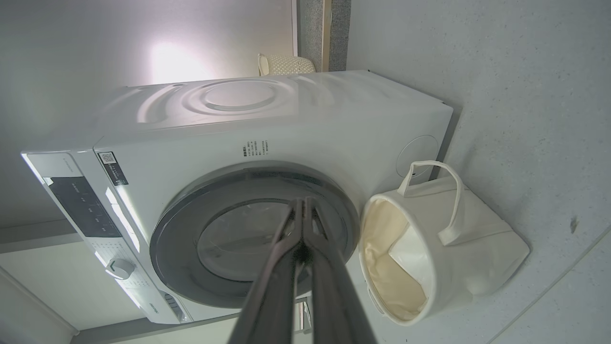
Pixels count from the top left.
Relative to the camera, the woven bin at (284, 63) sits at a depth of 101.1 centimeters.
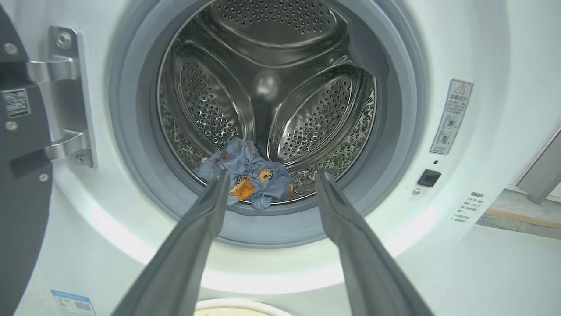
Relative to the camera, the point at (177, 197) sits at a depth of 28.4 centimeters.
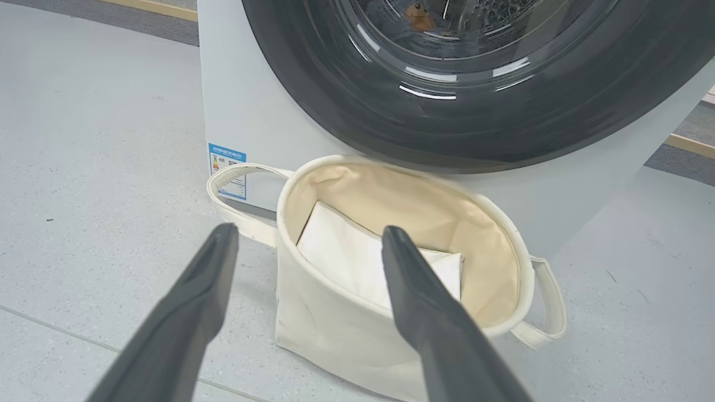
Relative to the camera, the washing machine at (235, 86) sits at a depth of 49.9 centimeters.
